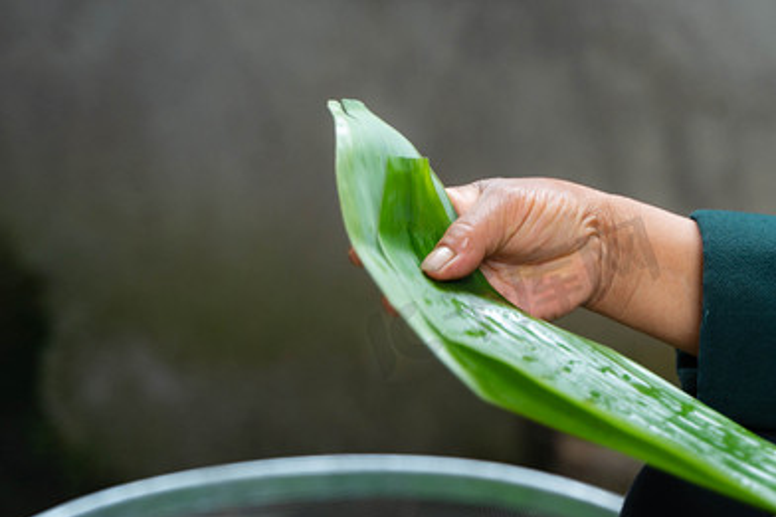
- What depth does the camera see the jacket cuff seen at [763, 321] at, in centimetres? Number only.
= 37.7
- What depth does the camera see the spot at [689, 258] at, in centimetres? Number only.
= 41.4
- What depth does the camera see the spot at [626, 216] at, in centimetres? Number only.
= 43.0
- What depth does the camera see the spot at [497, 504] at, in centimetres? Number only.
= 51.7
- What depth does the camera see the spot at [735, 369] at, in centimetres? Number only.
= 38.1
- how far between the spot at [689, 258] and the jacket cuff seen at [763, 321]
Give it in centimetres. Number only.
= 5.0
